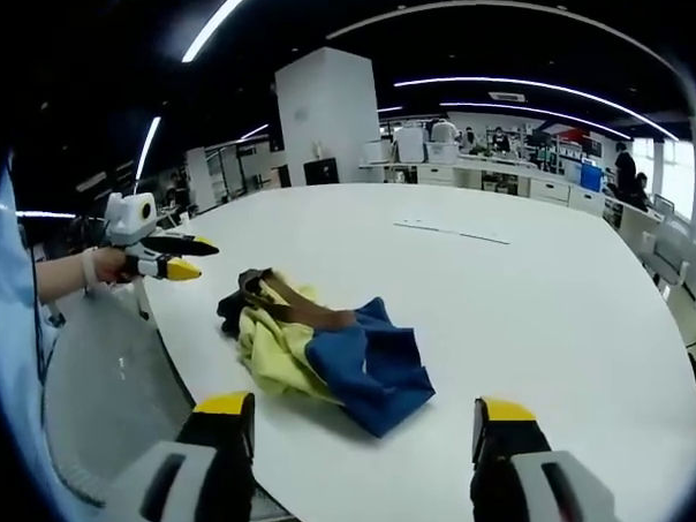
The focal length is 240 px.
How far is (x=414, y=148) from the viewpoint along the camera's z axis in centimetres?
227.6

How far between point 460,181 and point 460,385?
2595 millimetres

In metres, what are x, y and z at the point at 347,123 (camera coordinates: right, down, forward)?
(-0.028, -1.767, 2.766)

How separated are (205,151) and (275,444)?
6510 millimetres

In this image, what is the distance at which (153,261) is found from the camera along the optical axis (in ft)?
0.829

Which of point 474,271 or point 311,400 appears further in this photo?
point 474,271

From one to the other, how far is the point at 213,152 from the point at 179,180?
1.091 metres

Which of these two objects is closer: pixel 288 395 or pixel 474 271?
pixel 288 395

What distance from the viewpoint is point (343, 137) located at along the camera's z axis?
278.1 cm

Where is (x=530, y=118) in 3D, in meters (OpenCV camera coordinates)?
(4.463, -3.803, 4.036)

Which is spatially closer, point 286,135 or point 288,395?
point 288,395

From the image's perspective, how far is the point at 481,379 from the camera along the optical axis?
0.620 ft

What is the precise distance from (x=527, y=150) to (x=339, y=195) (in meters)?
5.563

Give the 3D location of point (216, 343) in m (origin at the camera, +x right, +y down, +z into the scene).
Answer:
(-0.187, 0.111, 0.290)

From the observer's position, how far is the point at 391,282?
14.56 inches

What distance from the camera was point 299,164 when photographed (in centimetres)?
308.0

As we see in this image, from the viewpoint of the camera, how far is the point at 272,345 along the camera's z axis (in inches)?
8.49

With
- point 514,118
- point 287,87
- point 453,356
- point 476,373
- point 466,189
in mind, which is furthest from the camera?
point 514,118

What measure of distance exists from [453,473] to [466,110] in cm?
697.5

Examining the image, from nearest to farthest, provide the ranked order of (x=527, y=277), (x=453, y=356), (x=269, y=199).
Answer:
(x=453, y=356) → (x=527, y=277) → (x=269, y=199)

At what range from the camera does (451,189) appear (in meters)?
0.986

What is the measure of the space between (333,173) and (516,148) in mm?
4623

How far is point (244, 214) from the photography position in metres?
1.073
